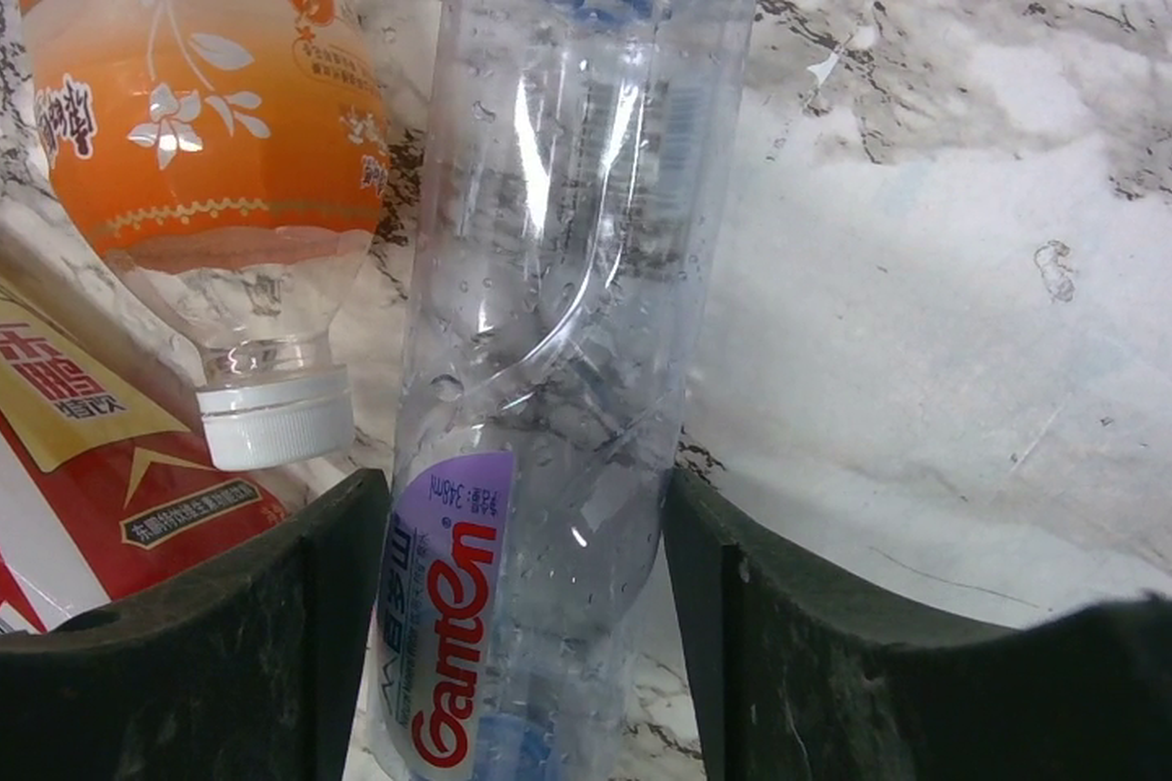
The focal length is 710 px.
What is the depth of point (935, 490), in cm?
15.1
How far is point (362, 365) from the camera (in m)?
0.182
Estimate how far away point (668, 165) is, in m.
0.123
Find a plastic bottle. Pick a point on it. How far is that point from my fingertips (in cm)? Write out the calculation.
Where the fingertips would meet: pixel (521, 482), depth ≈ 14.9 cm
Plastic bottle: pixel (210, 117), depth ≈ 11.8 cm
Forward = object depth − fingertip depth = 11.8 − 14.9 = -3.1 cm
Right of the fingertips ≈ -5.1 cm
Down from the fingertips ≈ -6.5 cm
Distance = √(forward² + right² + down²) = √((-3.1)² + (-5.1)² + (-6.5)²) = 8.8 cm
